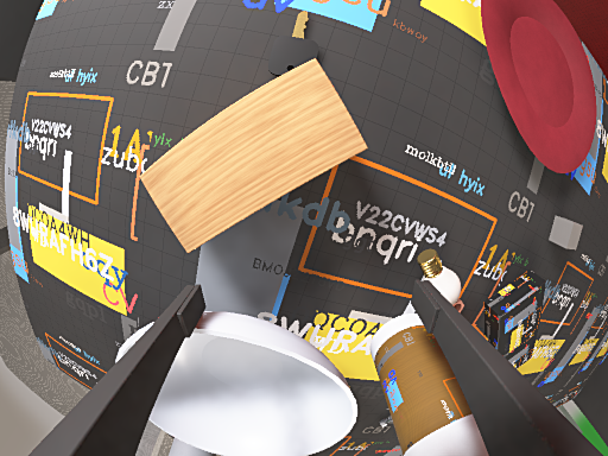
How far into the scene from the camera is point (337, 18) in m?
0.114

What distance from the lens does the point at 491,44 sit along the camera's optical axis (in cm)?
10.3

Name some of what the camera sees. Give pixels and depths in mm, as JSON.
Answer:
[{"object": "bulb", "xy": [439, 276], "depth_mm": 142}, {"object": "plate", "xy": [533, 82], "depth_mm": 117}, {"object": "block", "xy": [253, 154], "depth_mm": 106}, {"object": "box", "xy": [515, 317], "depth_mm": 155}, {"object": "key", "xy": [292, 49], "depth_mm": 118}, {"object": "bowl", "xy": [251, 391], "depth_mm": 193}]

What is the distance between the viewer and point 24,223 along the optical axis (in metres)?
0.144

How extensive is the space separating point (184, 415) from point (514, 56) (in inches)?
15.94

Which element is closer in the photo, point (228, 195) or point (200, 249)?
point (228, 195)

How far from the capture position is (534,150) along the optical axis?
0.124 meters

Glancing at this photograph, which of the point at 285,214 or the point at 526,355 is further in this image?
the point at 526,355

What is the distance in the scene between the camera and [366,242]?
0.514 ft

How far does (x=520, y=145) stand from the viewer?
13.7 cm

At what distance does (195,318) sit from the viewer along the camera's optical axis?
0.107m

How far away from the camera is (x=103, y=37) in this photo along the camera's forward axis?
0.345ft

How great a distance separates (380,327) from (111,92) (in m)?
0.262

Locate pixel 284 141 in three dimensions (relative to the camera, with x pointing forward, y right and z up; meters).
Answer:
(0.104, -0.008, 0.037)

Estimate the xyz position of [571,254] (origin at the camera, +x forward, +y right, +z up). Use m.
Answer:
(0.170, 0.304, -0.030)

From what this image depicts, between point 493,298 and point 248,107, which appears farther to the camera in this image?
point 493,298

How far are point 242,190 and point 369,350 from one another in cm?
16.1

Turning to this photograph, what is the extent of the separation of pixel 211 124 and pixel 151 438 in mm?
1801
